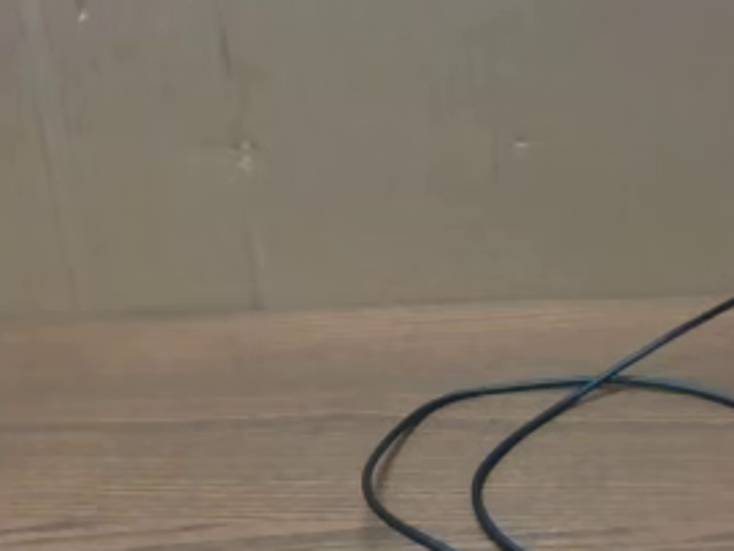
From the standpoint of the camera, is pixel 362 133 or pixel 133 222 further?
pixel 133 222

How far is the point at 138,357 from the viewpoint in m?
0.60

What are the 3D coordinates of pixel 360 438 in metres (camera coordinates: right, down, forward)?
(-0.004, 0.088, 0.469)

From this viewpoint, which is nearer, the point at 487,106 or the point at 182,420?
the point at 182,420

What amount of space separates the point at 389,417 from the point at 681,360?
0.574ft

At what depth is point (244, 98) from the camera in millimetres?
593

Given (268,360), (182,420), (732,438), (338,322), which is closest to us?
(732,438)

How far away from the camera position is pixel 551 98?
0.56 metres

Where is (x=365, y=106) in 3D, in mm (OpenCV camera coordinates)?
(-1, -110, 582)

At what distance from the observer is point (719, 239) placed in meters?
0.58

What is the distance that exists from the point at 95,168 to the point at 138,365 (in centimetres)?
15.0

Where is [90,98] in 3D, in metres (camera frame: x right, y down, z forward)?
(-0.192, -0.122, 0.608)

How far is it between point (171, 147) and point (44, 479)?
250 millimetres

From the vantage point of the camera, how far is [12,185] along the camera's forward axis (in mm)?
641

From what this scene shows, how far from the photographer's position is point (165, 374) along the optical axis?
565 millimetres

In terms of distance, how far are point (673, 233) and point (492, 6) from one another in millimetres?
189

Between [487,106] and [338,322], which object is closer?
[487,106]

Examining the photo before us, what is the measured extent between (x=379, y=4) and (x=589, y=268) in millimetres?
223

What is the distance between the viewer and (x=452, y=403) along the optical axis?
1.615ft

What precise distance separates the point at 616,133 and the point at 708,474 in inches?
9.48

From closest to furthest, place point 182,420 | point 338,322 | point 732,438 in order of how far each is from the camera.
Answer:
point 732,438 → point 182,420 → point 338,322

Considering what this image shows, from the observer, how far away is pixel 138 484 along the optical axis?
1.482 feet

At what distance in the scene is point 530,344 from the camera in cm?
54.7
